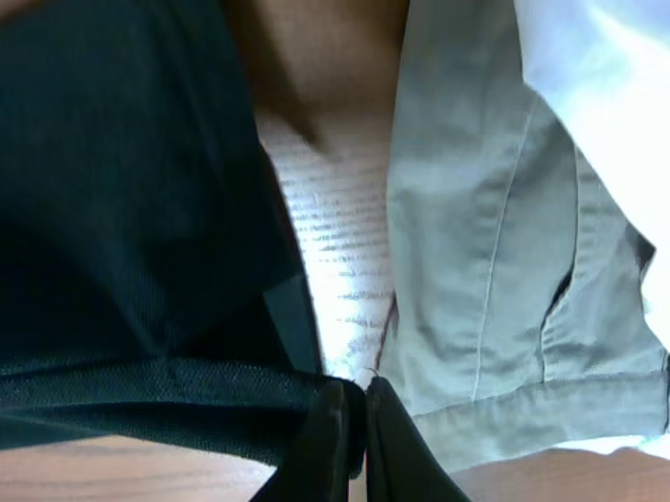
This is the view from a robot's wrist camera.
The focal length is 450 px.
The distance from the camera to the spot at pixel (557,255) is 16.1 centimeters.
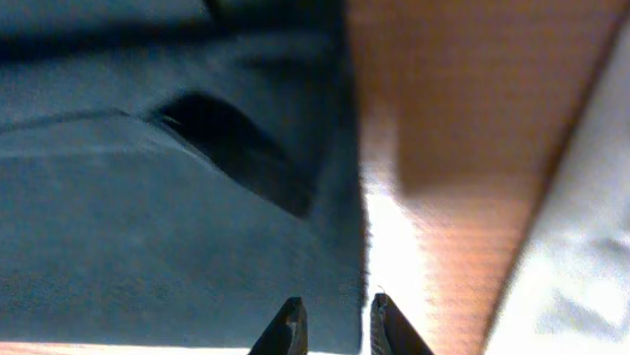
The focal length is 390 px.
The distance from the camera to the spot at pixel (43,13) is 11.1 centimeters.
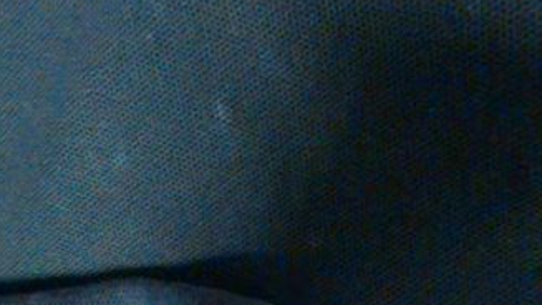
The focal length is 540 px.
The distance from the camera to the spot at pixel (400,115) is 9.4 centimeters.
